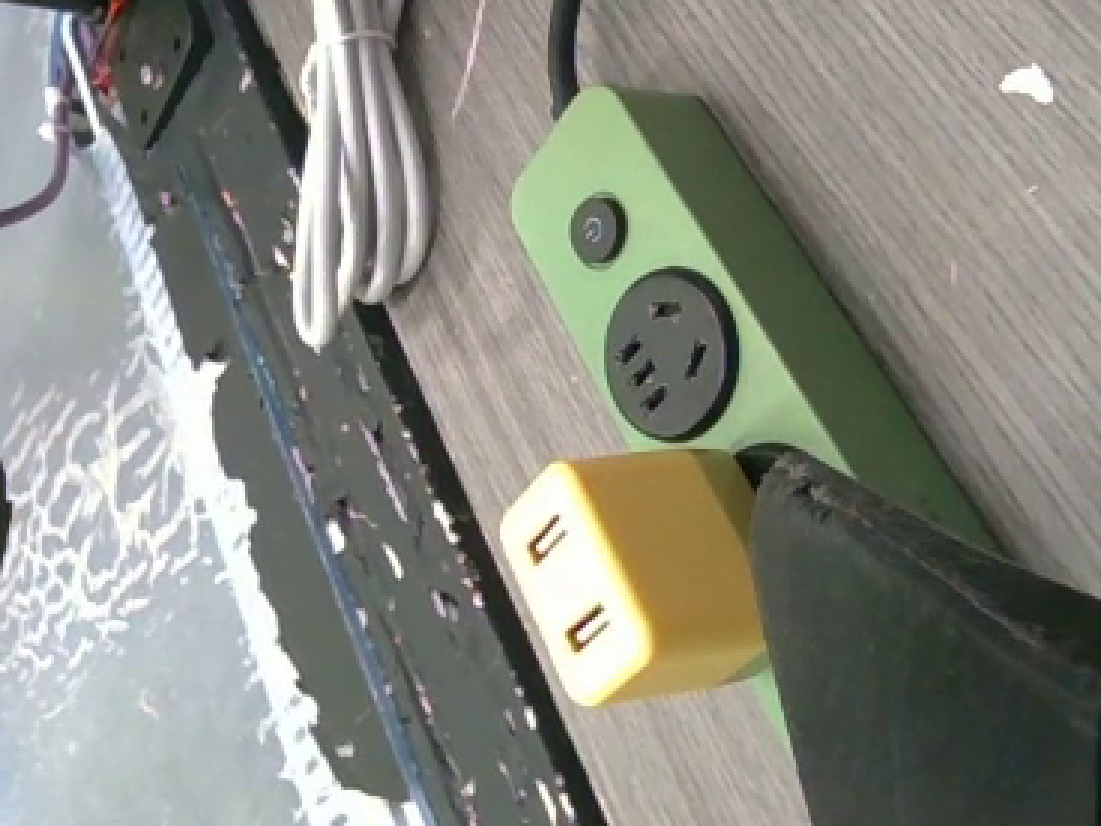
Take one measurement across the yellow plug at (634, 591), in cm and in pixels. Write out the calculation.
True size ≈ 4.2 cm
Endpoints: (620, 455), (646, 696)
Size in the image = √((646 − 620)² + (696 − 455)²) = 242 px
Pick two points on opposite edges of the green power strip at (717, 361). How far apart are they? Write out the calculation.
True size ≈ 5.1 cm
Endpoints: (623, 424), (827, 289)
Size in the image = √((827 − 623)² + (424 − 289)²) = 245 px
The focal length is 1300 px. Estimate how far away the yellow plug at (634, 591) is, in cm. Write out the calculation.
Distance from the camera = focal length × true size / size in the image = 1300 × 4.2 / 242 = 22.6 cm
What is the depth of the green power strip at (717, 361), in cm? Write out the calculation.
Distance from the camera = focal length × true size / size in the image = 1300 × 5.1 / 245 = 27.1 cm
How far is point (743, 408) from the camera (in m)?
0.256
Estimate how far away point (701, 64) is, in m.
0.306
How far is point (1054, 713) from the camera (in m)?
0.079
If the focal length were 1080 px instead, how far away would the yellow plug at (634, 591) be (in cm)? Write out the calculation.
Distance from the camera = focal length × true size / size in the image = 1080 × 4.2 / 242 = 18.7 cm
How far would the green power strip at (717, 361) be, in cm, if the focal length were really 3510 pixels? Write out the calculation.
Distance from the camera = focal length × true size / size in the image = 3510 × 5.1 / 245 = 73.1 cm
